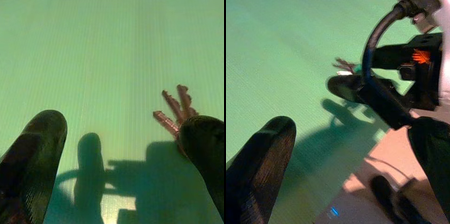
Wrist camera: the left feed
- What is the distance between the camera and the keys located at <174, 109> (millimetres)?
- About 161 mm from the camera.
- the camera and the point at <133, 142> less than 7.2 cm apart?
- no
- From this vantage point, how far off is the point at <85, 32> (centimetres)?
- About 21.6 cm from the camera.
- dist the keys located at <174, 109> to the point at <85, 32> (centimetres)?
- Around 12.0 cm.
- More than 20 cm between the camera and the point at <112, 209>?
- no
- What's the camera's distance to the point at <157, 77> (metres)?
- Around 0.179 m.
